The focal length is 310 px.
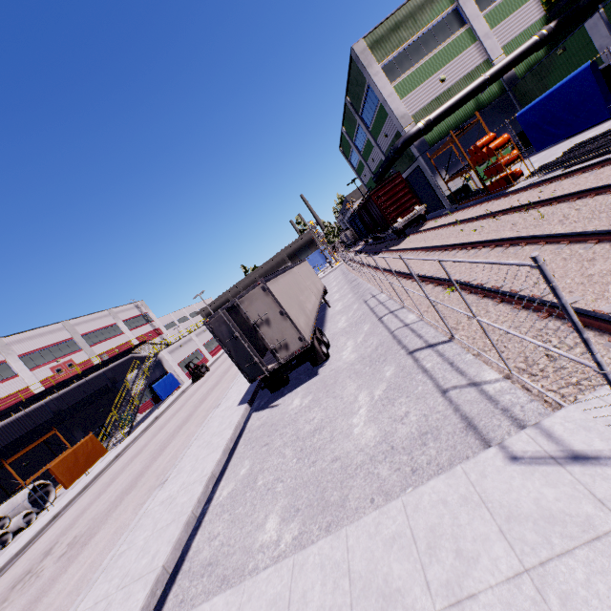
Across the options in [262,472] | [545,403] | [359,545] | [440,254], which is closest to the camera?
[359,545]

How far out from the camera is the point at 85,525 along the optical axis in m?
12.2

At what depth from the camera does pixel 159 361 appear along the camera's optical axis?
3756 cm

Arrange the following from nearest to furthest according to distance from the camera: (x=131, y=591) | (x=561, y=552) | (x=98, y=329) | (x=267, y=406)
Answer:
(x=561, y=552), (x=131, y=591), (x=267, y=406), (x=98, y=329)

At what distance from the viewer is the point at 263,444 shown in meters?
8.90

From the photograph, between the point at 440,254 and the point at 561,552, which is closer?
the point at 561,552

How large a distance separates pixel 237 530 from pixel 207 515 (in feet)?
5.54

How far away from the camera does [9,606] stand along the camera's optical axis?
968cm

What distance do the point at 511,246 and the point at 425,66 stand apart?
23.4m

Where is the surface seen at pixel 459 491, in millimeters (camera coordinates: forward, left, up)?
(3383, -1707, -2056)

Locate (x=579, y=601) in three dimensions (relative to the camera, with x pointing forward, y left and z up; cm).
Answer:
(213, -191, -207)

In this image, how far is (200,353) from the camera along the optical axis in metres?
45.0

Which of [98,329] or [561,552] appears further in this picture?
[98,329]

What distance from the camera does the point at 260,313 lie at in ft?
34.8

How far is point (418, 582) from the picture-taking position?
2.85m

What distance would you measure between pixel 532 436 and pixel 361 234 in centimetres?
4540

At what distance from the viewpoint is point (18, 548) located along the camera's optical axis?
1479cm

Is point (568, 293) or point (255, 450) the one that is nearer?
point (568, 293)

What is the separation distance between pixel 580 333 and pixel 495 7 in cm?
3330

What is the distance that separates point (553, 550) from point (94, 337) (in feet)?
160

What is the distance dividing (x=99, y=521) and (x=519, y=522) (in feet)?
47.3

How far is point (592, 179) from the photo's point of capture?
956cm

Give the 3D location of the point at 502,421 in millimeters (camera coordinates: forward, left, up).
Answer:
(4043, -2609, -1535)
